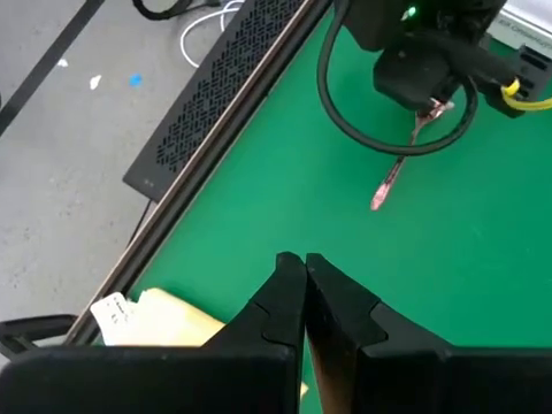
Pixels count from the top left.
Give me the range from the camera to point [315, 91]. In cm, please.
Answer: 43 centimetres
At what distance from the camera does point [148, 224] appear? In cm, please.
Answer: 40 centimetres
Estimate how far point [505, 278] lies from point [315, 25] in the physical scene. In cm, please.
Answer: 35 centimetres
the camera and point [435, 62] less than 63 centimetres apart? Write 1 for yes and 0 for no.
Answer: 1
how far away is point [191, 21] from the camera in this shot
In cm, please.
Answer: 144 centimetres
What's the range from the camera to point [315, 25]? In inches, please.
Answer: 18 inches
